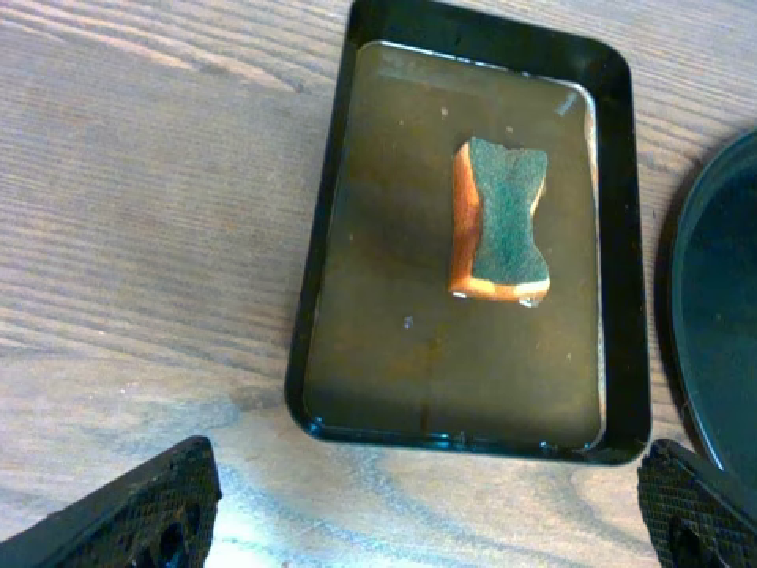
Given the gripper's current pointing direction, how far ahead of the fingertips is the small dark rectangular tray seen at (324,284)? Give it in millimeters. Use a full sentence.
=> For the fingertips to be even with the small dark rectangular tray, the arm must advance 185 mm.
How far must the arm move sideways so the gripper is aligned with the orange-and-green sponge? Give it in millimeters. Use a full sentence.
=> The TCP must translate sideways to align with the orange-and-green sponge, by 41 mm right.
Is the small dark rectangular tray to the gripper's left or to its right? Use a full sentence.
=> Aligning the TCP with the small dark rectangular tray requires a shift to the left.
Find the depth of the orange-and-green sponge. Give it in millimeters. Use a full sentence.
=> Seen from the camera, the orange-and-green sponge lies at a depth of 288 mm.
